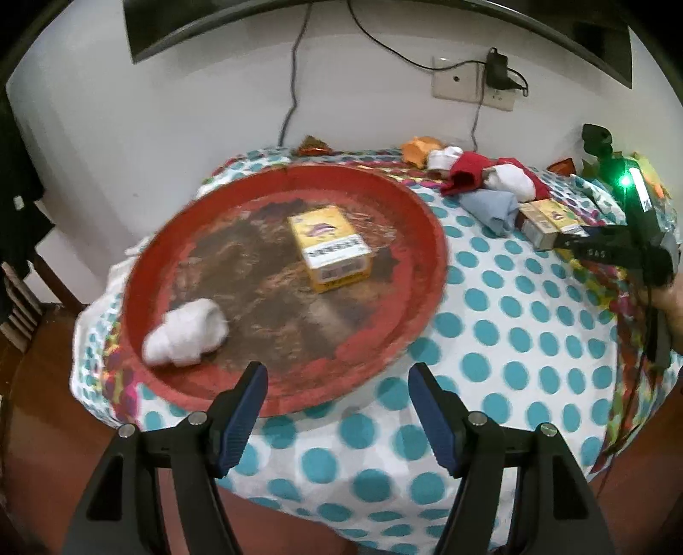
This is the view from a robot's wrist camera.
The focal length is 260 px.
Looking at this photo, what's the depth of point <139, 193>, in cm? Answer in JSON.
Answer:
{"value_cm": 52.0}
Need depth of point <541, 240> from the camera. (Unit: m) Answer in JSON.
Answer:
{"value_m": 0.232}
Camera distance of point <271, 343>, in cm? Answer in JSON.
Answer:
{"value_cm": 19.9}
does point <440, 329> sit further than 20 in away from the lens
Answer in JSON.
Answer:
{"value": false}
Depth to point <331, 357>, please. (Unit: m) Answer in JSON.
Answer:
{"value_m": 0.187}
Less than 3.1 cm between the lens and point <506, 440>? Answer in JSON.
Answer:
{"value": false}
